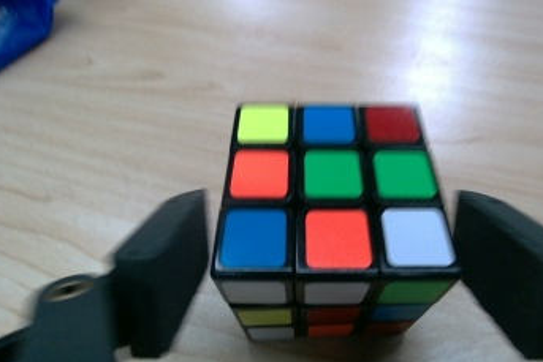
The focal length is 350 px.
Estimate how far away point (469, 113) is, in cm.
18.7
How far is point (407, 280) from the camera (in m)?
0.076
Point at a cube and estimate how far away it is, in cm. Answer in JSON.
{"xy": [334, 214], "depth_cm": 7.3}
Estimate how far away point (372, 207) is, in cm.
7.5
